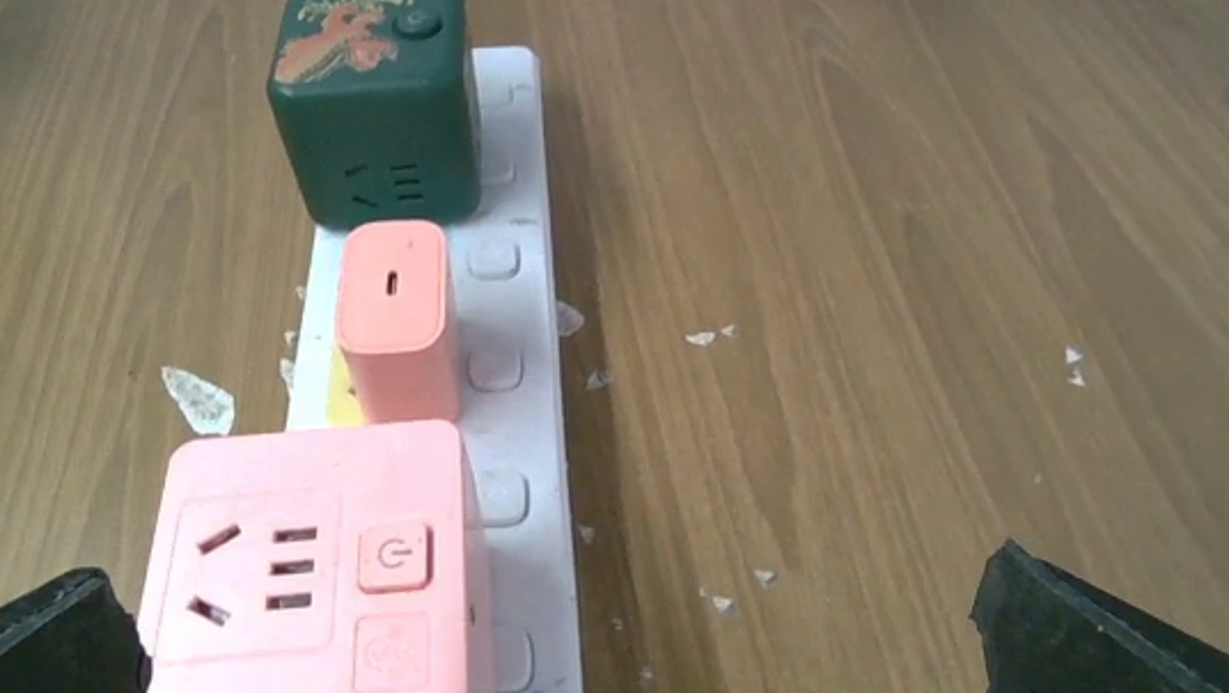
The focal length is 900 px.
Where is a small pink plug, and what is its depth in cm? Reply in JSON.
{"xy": [395, 315], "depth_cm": 22.1}
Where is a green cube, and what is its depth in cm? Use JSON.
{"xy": [374, 95], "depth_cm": 25.2}
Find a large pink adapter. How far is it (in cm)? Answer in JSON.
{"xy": [312, 618], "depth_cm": 15.6}
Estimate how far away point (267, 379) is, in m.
0.296
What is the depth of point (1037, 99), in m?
0.380
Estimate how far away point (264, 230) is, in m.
0.337
